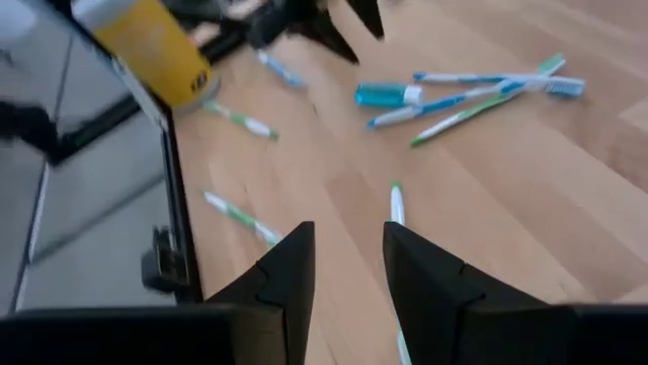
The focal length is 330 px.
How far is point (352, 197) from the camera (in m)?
0.381
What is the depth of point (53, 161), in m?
0.685
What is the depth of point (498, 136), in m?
0.351
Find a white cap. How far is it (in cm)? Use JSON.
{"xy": [412, 95], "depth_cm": 40.5}
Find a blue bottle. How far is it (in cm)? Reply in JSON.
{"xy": [377, 94], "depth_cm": 43.2}
